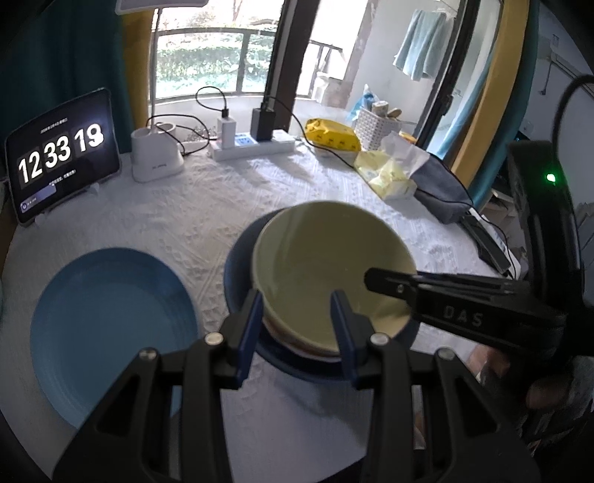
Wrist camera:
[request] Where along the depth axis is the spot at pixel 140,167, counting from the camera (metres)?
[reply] 0.334m
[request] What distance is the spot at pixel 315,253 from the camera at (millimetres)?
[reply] 197mm
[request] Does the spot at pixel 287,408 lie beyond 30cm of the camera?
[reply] nope
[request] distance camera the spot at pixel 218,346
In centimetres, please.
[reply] 7.4cm
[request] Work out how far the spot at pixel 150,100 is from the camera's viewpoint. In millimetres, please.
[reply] 303mm
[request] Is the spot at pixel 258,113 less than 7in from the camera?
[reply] nope
